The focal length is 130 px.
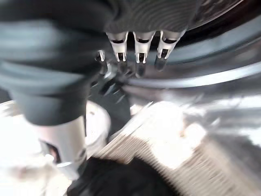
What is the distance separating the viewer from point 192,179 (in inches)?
9.03

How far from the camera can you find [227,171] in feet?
0.690

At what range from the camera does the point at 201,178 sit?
0.222m

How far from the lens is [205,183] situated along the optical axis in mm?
217

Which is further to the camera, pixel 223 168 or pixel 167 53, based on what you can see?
pixel 223 168

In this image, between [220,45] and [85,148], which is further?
[220,45]

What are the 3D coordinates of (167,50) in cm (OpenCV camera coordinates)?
(4.5, -5.7, 13.4)

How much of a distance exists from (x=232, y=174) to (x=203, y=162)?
0.043 metres

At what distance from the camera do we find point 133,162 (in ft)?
0.933

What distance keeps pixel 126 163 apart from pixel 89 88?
0.851ft

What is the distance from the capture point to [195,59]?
0.948ft

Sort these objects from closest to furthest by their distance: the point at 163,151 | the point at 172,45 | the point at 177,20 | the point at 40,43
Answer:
the point at 40,43
the point at 177,20
the point at 172,45
the point at 163,151

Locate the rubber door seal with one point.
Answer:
[195, 60]

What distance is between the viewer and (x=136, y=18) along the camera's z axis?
0.064 metres

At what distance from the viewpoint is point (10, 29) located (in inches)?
1.70

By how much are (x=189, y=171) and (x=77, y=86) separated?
0.856 ft

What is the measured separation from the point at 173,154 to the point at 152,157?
0.152ft

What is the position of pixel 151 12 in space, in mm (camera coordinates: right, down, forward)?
(13, -44, 62)
